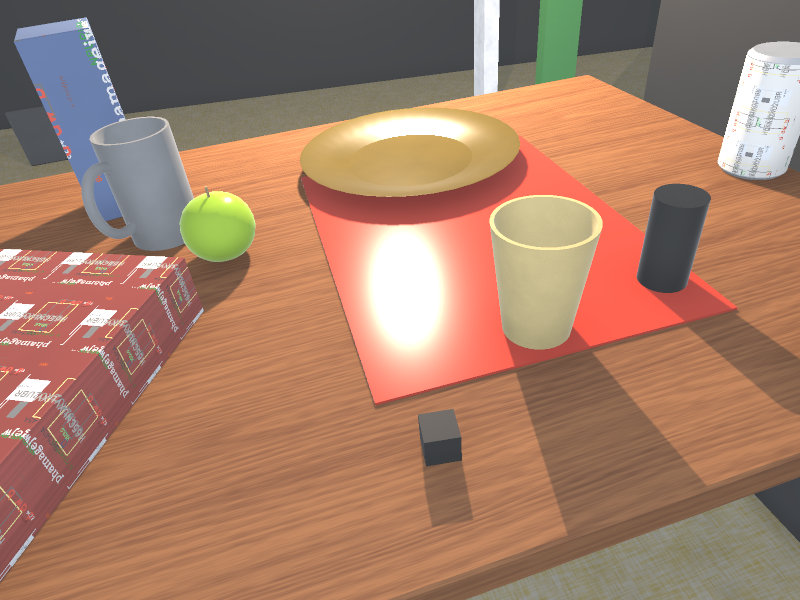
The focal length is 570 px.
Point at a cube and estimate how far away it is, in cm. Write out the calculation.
Position in the image: (440, 437)
Edge pixels: (436, 411), (444, 463)
Apparent size = √((444 - 436)² + (463 - 411)²) = 53 px
Real size ≈ 3.2 cm
Depth = focal length × real size / apparent size = 570 × 3.2 / 53 = 34.4 cm
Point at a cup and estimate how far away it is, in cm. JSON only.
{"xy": [542, 273], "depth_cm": 36.4}
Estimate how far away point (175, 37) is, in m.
2.736
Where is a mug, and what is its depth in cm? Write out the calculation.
Position in the image: (140, 182)
Edge pixels: (84, 205), (184, 171)
Apparent size = √((184 - 84)² + (205 - 171)²) = 106 px
Real size ≈ 9.6 cm
Depth = focal length × real size / apparent size = 570 × 9.6 / 106 = 51.6 cm
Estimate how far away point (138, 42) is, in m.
2.726
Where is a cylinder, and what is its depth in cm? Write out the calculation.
Position in the image: (672, 237)
Edge pixels: (658, 291), (685, 184)
Apparent size = √((685 - 658)² + (291 - 184)²) = 110 px
Real size ≈ 8.5 cm
Depth = focal length × real size / apparent size = 570 × 8.5 / 110 = 44.0 cm
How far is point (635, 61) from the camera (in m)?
2.908
